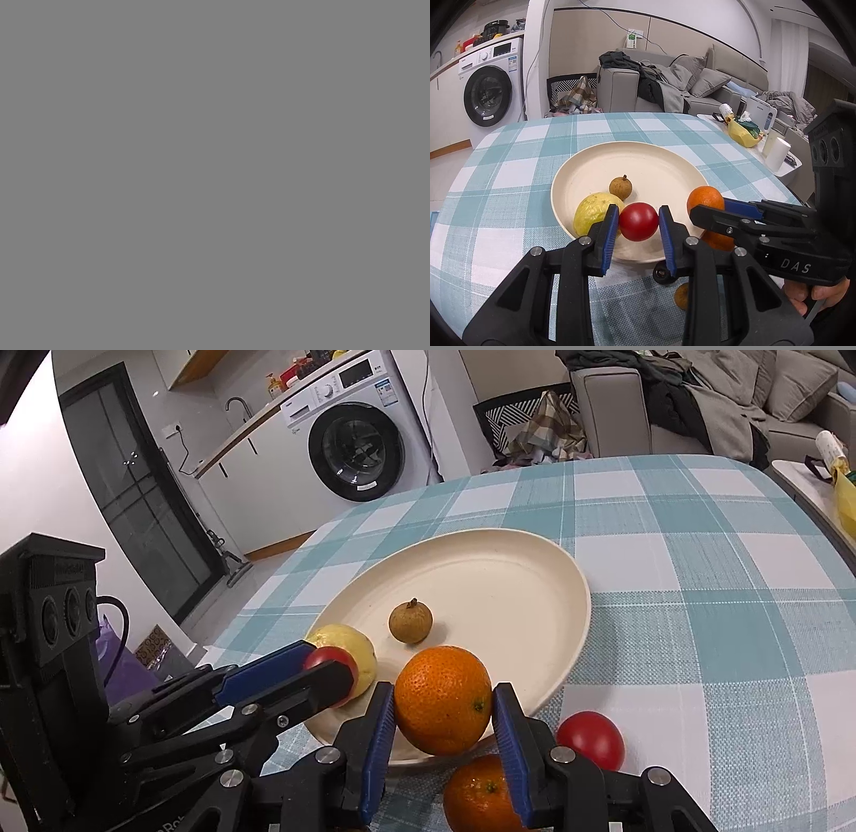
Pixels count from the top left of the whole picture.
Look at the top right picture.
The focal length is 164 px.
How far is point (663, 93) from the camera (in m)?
1.071
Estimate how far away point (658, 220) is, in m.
0.123
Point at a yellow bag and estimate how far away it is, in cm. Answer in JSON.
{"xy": [743, 132], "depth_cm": 58.3}
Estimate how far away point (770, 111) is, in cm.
65.8
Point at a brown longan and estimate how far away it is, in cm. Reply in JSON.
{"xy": [620, 188], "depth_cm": 18.3}
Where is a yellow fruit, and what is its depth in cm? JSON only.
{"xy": [592, 212], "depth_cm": 12.7}
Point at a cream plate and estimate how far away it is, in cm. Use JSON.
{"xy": [643, 164], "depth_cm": 26.1}
